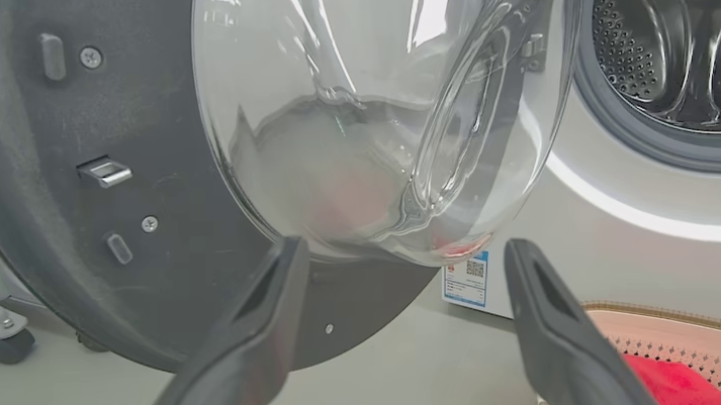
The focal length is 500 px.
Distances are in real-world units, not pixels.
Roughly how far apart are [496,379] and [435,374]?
0.249 ft

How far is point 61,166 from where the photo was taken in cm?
18.1

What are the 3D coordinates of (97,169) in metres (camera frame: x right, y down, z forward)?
(-0.095, -0.012, 0.191)

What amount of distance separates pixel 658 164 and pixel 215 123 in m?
0.465

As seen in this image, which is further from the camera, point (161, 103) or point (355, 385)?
point (355, 385)

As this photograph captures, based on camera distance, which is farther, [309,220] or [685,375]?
[685,375]

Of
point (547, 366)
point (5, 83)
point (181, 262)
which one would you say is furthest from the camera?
point (181, 262)

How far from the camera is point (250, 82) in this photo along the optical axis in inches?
8.72

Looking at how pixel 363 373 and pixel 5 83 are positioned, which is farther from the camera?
pixel 363 373

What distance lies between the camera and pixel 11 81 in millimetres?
164

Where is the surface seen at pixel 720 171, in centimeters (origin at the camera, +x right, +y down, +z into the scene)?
(36.5, -3.0, 46.4)

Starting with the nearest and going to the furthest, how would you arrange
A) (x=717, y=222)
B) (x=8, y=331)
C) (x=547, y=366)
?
(x=547, y=366), (x=717, y=222), (x=8, y=331)

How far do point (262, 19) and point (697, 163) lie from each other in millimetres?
465

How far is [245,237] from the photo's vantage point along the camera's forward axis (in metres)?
0.257

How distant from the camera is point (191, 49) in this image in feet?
0.677

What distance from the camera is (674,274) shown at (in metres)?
0.524

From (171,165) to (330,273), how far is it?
140mm

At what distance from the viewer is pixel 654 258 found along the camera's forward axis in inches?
20.73

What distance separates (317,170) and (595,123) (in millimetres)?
380

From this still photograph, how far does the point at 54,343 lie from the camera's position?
2.425 ft

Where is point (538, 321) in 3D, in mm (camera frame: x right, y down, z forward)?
(26, 17, 70)

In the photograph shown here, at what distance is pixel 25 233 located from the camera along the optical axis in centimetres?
18.1

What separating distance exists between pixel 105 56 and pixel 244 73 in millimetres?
55
